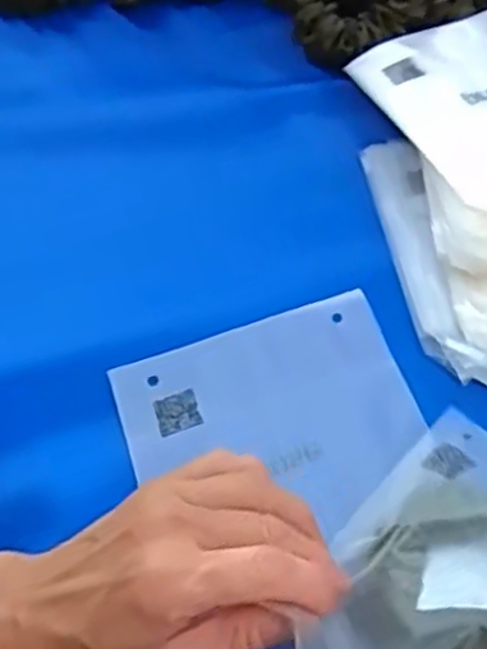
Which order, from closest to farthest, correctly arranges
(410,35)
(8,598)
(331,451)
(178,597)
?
(178,597) < (8,598) < (331,451) < (410,35)

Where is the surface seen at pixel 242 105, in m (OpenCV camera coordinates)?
(0.000, -0.145, 0.505)

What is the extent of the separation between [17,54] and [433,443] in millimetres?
397

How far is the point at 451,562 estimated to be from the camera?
30.5 cm

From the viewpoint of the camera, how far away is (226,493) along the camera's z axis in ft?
1.031

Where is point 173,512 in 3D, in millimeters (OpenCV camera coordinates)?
(-25, 70, 305)

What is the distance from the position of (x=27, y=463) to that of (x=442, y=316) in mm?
217

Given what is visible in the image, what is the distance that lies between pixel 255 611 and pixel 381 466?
102 millimetres

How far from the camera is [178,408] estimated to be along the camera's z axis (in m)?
0.400

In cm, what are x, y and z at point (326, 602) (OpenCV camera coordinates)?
(3.3, 10.5, 30.0)

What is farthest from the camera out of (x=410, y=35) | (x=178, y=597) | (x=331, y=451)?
(x=410, y=35)

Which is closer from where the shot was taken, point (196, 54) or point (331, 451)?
point (331, 451)

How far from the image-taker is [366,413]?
1.265ft

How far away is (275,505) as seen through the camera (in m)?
0.314

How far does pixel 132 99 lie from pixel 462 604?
384 millimetres

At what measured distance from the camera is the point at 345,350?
0.404 m

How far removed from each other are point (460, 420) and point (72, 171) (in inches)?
11.26

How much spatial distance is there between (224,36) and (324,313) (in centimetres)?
25.2

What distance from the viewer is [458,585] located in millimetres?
296

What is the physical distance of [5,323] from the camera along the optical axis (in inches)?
17.66

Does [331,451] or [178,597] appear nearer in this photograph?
[178,597]

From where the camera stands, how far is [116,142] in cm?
50.7
